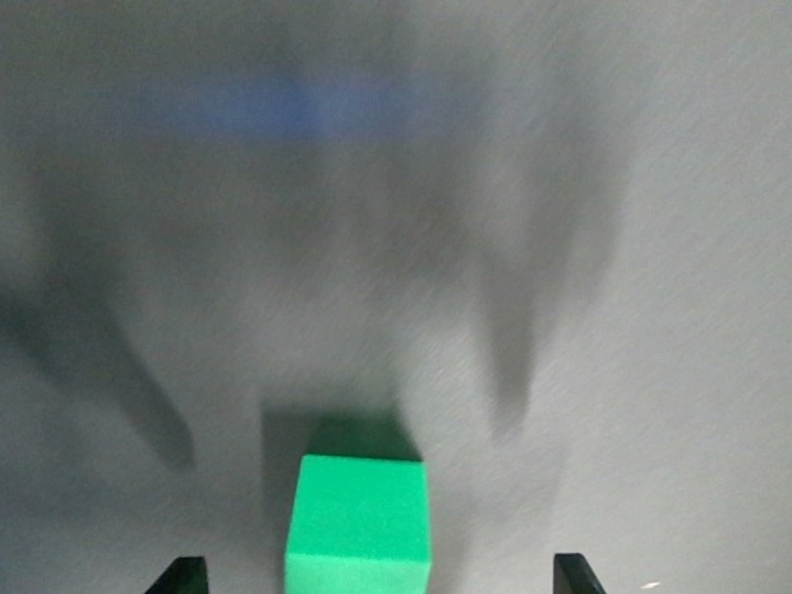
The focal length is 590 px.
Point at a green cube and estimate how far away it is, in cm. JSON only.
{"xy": [359, 546], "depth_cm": 13.9}
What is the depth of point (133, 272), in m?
0.13
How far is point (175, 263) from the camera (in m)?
0.13
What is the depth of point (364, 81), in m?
0.11
